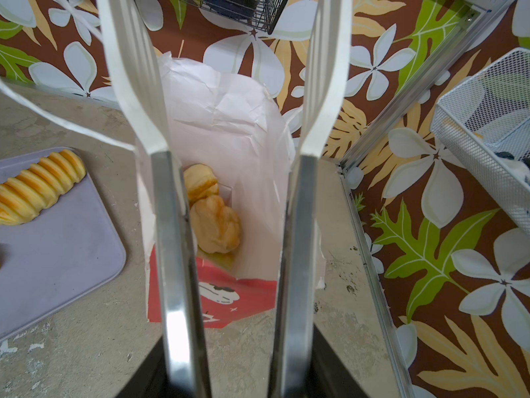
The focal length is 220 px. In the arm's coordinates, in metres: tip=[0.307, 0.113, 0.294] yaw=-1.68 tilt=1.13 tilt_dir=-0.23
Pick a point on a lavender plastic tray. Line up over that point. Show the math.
Lavender plastic tray: at (63, 253)
Where the gripper would land: (189, 363)
Gap right in the image ≈ -0.208 m
Gap up in the image ≈ 0.123 m
Image right, in the arm's axes = (cos(yaw), sin(yaw)) = (cos(-1.68), sin(-1.68)) = (-0.109, -0.994)
Image up, in the arm's axes = (-sin(yaw), cos(yaw)) = (0.994, -0.109)
Move = gap right * image right + gap up * image up = -0.208 * (-0.109, -0.994) + 0.123 * (0.994, -0.109) = (0.145, 0.193) m
New position = tip + move = (0.307, 0.113) + (0.145, 0.193) = (0.452, 0.306) m
Length of the move = sqrt(0.145^2 + 0.193^2) = 0.241 m
Lined up before the move (within 0.02 m)? 0.241 >= 0.02, so no
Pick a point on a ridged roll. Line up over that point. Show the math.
Ridged roll: at (30, 192)
Where the gripper would land: (189, 363)
Gap right in the image ≈ -0.268 m
Gap up in the image ≈ 0.189 m
Image right, in the arm's axes = (cos(yaw), sin(yaw)) = (cos(-1.68), sin(-1.68)) = (-0.109, -0.994)
Image up, in the arm's axes = (-sin(yaw), cos(yaw)) = (0.994, -0.109)
Move = gap right * image right + gap up * image up = -0.268 * (-0.109, -0.994) + 0.189 * (0.994, -0.109) = (0.217, 0.246) m
New position = tip + move = (0.307, 0.113) + (0.217, 0.246) = (0.524, 0.359) m
Length of the move = sqrt(0.217^2 + 0.246^2) = 0.328 m
Lined up before the move (within 0.02 m)? 0.328 >= 0.02, so no
